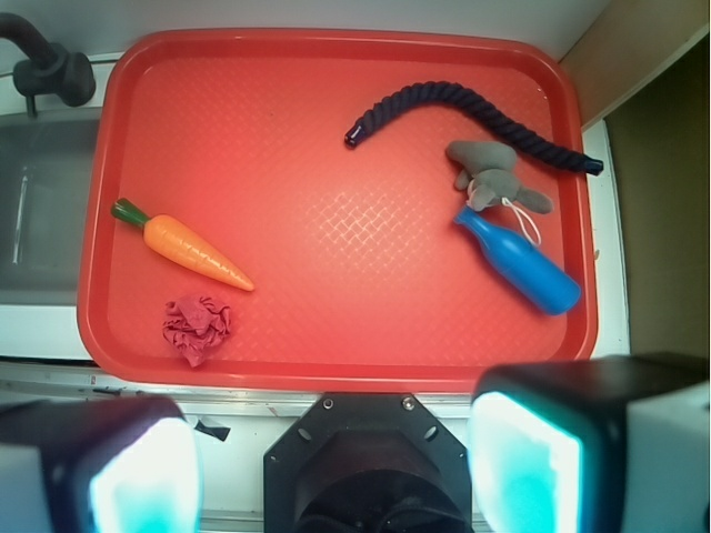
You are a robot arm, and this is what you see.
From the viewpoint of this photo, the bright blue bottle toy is 0.274 m away.
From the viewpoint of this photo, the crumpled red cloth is 0.269 m away.
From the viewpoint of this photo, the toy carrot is 0.282 m away.
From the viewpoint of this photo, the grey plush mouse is 0.273 m away.
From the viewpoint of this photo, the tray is 0.291 m away.
